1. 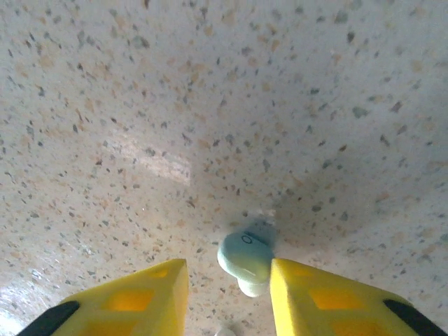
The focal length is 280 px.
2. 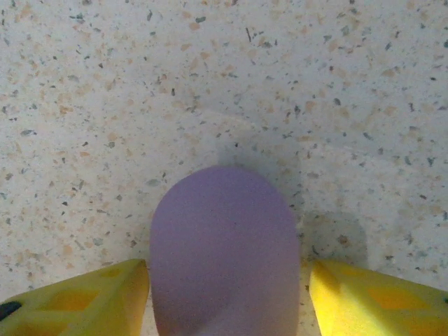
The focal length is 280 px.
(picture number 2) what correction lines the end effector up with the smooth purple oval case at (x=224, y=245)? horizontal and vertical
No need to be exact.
You'd go 0 cm left and 2 cm up.
